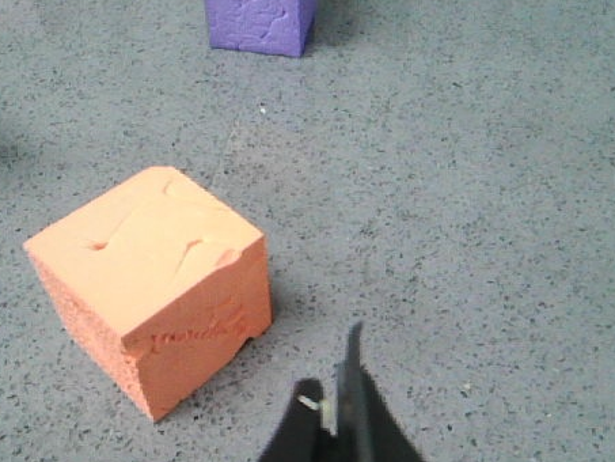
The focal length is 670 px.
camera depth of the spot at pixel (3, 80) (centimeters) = 41.0
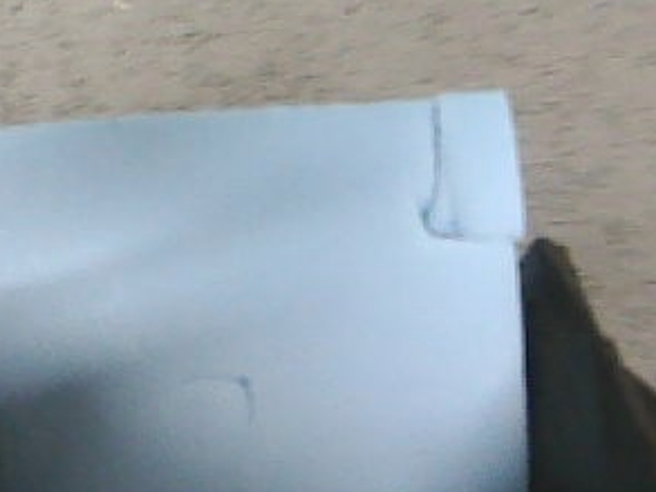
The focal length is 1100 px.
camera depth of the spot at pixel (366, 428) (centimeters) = 11.2
